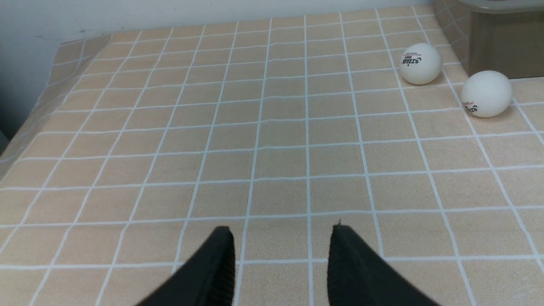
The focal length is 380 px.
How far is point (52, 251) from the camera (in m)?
0.291
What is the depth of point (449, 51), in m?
0.432
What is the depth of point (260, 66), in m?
0.457
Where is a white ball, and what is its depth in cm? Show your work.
Pixel: (486, 94)
Edges: (486, 70), (486, 117)
Apparent size = 117 - 70 = 47 px
Actual size ≈ 3.9 cm
Distance = focal length · actual size / apparent size = 380 · 3.9 / 47 = 31.5 cm
